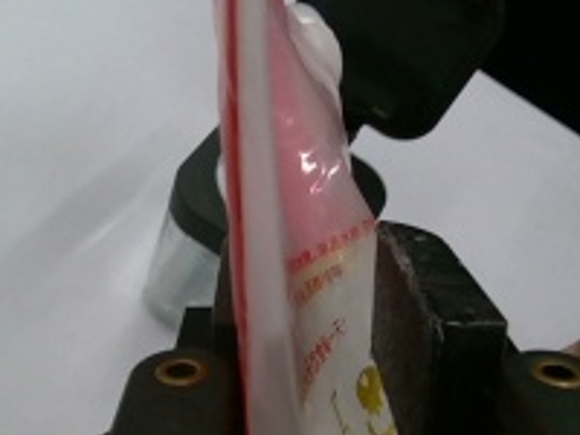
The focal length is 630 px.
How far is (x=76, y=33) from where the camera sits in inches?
14.79

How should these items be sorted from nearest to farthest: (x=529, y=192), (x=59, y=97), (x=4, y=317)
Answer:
(x=4, y=317) < (x=59, y=97) < (x=529, y=192)

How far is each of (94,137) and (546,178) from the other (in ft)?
0.996

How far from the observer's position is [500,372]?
0.078 m

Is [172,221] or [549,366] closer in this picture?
[549,366]

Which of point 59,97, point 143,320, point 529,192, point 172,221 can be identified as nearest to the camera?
point 172,221

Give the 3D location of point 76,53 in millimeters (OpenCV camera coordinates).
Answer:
(-123, -94, 366)

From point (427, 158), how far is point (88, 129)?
0.212 m

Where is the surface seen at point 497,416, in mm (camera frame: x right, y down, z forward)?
(26, 25, 77)

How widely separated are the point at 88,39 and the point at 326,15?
18.3cm

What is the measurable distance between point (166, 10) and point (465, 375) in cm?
38.4

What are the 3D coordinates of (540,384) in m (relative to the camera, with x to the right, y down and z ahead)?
(0.029, 0.020, 0.073)

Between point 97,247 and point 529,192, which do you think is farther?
point 529,192

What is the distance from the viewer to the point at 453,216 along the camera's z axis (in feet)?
1.288

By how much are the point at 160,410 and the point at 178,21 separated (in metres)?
0.380

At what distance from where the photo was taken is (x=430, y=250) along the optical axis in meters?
0.099

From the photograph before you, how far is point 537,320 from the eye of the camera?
0.366 metres

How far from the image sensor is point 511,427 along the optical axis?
7.2 cm

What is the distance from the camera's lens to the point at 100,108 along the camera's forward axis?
347mm

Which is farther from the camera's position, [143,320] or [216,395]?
[143,320]

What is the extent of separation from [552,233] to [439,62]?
218mm

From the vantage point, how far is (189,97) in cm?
37.6

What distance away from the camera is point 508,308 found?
0.363m
